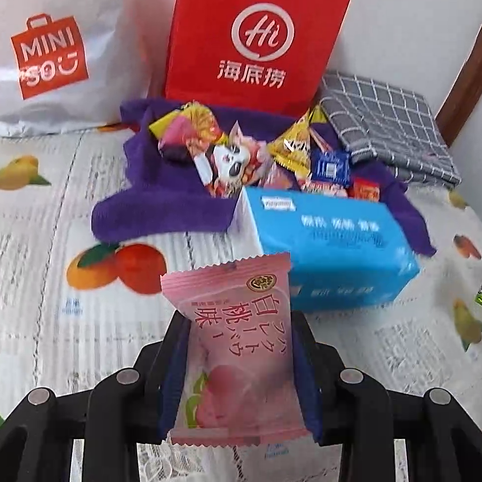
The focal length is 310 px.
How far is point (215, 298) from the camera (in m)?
0.112
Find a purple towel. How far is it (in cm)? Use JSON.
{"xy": [154, 215], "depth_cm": 24.7}
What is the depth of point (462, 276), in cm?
33.5
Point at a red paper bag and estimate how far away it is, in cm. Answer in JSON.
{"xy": [258, 27], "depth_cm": 32.0}
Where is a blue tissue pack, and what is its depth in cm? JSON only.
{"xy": [330, 255], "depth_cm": 21.2}
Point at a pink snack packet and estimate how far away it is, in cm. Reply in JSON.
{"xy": [235, 351], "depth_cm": 10.5}
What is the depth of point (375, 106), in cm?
50.7
